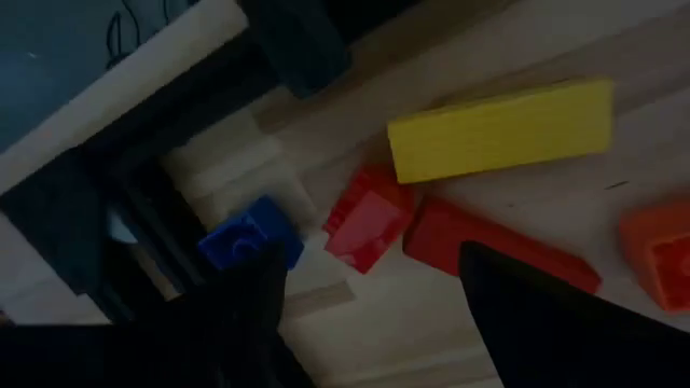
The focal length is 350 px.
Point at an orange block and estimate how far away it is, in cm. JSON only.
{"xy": [659, 239], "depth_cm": 11.7}
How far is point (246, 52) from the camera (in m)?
0.118
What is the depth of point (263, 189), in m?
0.162
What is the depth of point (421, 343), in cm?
18.0
